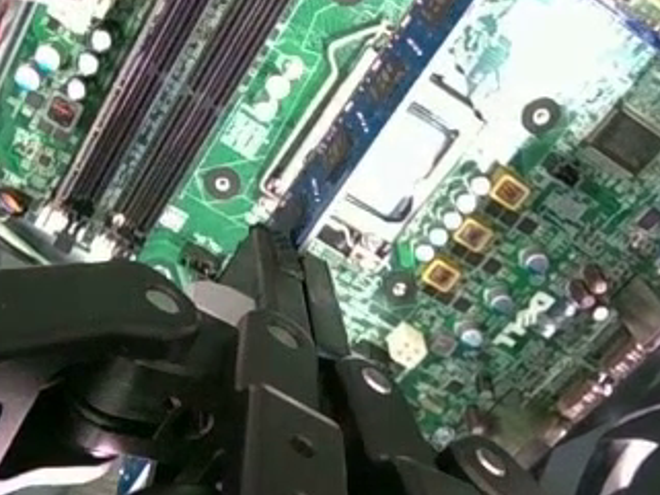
How far into the scene is the motherboard seen at (587, 74), counting from the camera, in centimeters?
=> 27.6 centimeters.
At what distance from the camera does the point at (118, 241) appear, in centimeters?
=> 28.4 centimeters.
camera to the point at (231, 128) distance pls
Measure in centimeters.
=> 27.6 centimeters.
